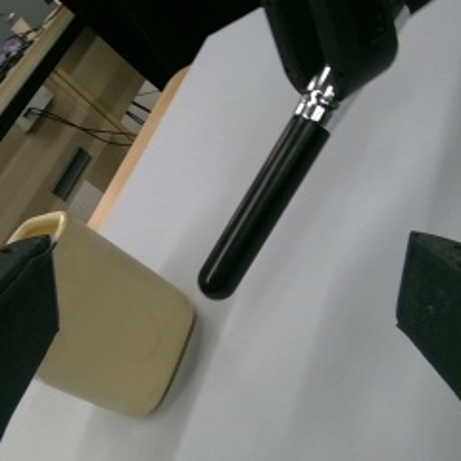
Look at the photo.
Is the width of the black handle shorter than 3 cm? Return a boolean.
true
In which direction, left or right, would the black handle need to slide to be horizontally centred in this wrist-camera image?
left
